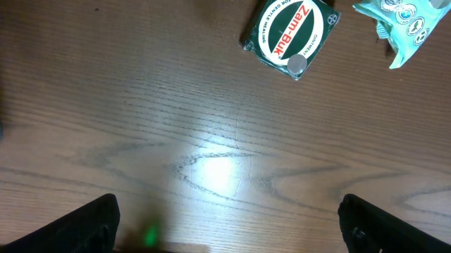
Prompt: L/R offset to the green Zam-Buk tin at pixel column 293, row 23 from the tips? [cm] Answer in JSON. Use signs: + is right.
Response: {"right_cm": 5.5}

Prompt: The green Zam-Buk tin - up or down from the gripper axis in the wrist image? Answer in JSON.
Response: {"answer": "up"}

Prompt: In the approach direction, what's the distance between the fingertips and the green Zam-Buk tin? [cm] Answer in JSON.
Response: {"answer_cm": 13.5}

